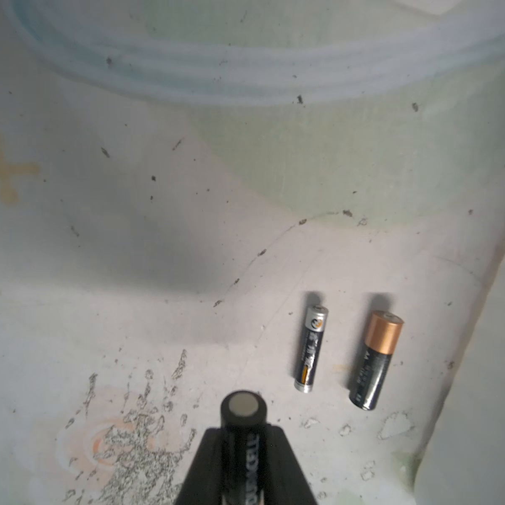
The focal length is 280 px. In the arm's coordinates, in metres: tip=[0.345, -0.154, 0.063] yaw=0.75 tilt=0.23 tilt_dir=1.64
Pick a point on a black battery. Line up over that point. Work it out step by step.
Black battery: pixel (243, 410)
Spot straight below the gripper: (243, 429)
Offset right in the image ≈ -0.001 m
Offset up in the image ≈ 0.015 m
Image right, in the arm's axes = (cos(yaw), sin(yaw)) = (cos(0.75), sin(0.75)) = (0.732, 0.682)
Image up, in the arm's axes = (-sin(yaw), cos(yaw)) = (-0.682, 0.732)
Move = offset right * image right + offset up * image up = -0.001 * (0.732, 0.682) + 0.015 * (-0.682, 0.732) = (-0.011, 0.010) m
Goal = tip + move = (0.345, -0.154) + (-0.011, 0.010) = (0.334, -0.144) m
Length of the move = sqrt((-0.011)^2 + 0.010^2) = 0.015 m
Lined up already (within 0.02 m)? 0.015 < 0.02, so yes
